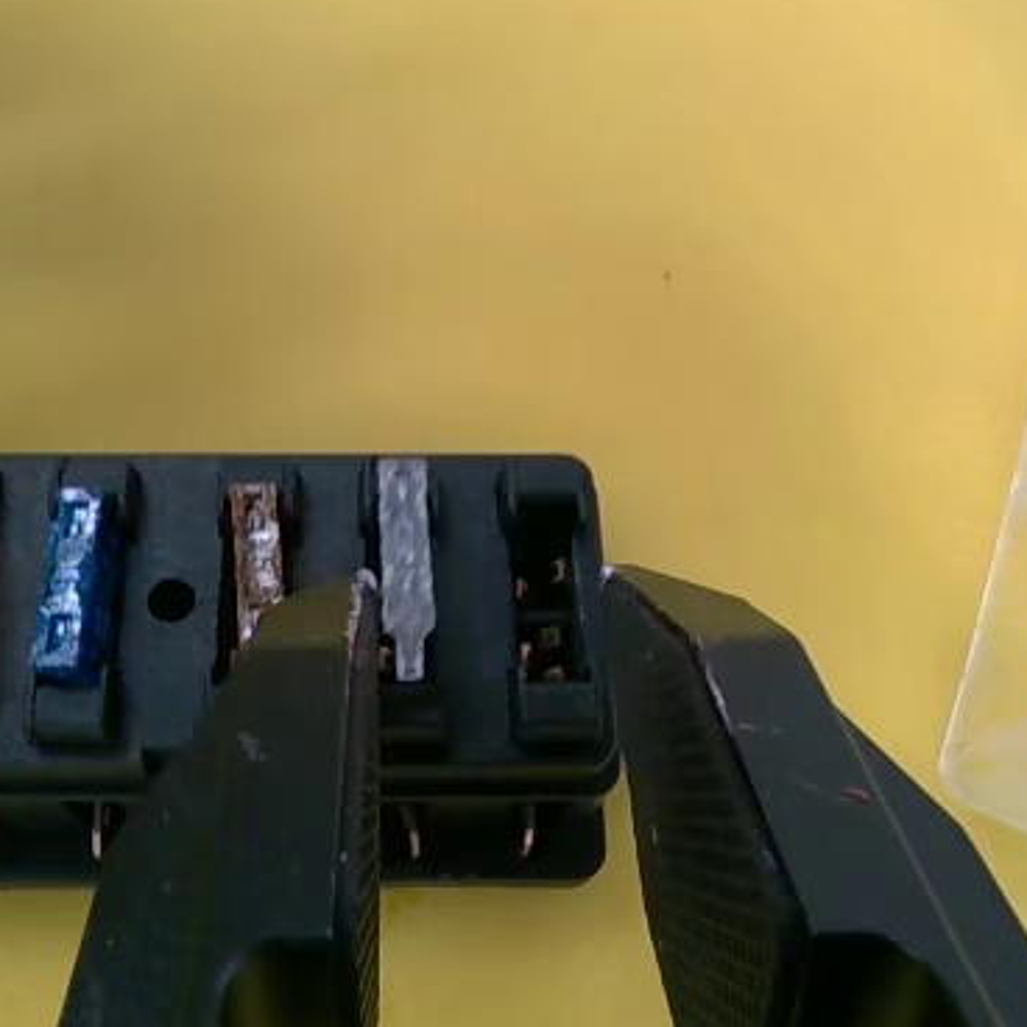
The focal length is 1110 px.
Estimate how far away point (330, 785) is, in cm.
6.6
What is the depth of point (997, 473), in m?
0.152
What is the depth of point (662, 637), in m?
0.082
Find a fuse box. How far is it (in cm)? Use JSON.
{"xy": [168, 632], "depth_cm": 11.4}
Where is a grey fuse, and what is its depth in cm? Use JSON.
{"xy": [406, 570], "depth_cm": 11.4}
